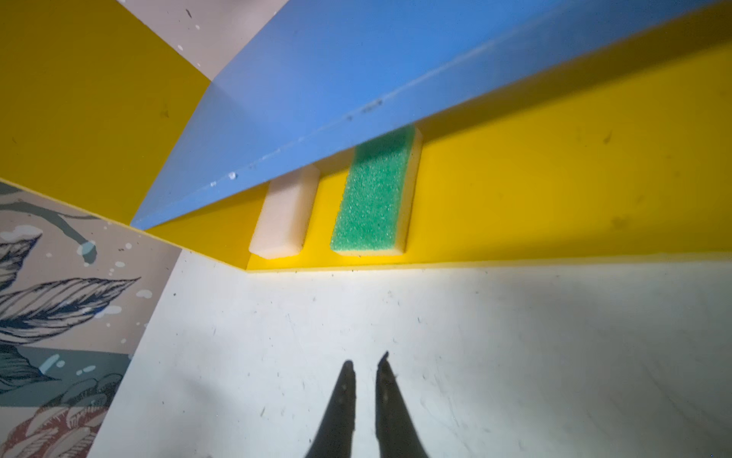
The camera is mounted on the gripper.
Right now, the green sponge at (372, 223) is 5 in from the gripper tips.
The axial distance from the jaws to the white sponge at (280, 229) is 8 in.
The side-to-side move that centers the gripper on the white sponge at (280, 229) is 4 in left.
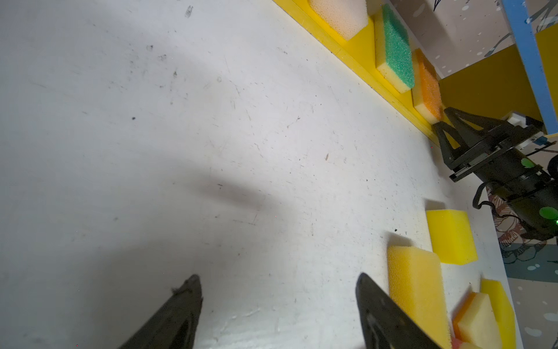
Right now, the green-topped sponge at (394, 58) is 12 in from the gripper tips.
The axial distance from the jaws to the white sponge at (343, 13) is 8 in.
The side-to-side move that centers the gripper on the orange-topped sponge at (427, 97) is 10 in right.
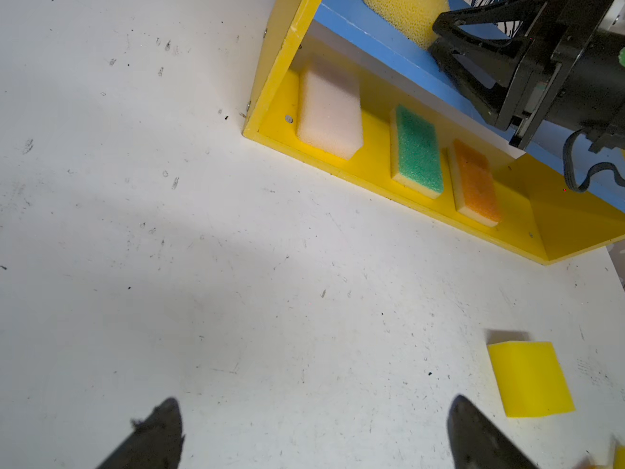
Right now, the orange-topped sponge at (472, 176) is 17 in from the gripper tips.
The axial distance from the jaws to the green-topped sponge at (415, 146) is 14 in.
The side-to-side move that centers the gripper on the green-topped sponge at (415, 146) is 5 in right.
